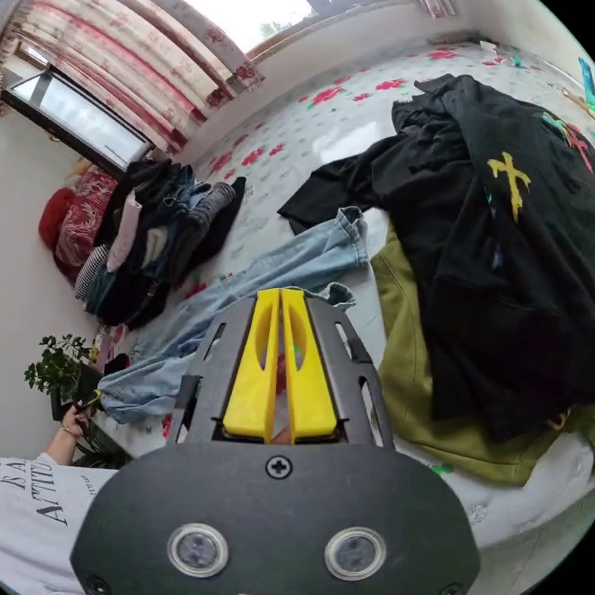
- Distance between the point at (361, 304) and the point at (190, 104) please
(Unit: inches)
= 60
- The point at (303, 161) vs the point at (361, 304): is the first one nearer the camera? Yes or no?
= no
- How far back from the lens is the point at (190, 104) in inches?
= 38
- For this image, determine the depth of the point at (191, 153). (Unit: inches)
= 50
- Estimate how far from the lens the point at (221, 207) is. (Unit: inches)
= 26
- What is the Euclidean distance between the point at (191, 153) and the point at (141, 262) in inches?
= 44
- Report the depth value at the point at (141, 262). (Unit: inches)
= 25
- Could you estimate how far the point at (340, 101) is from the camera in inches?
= 28
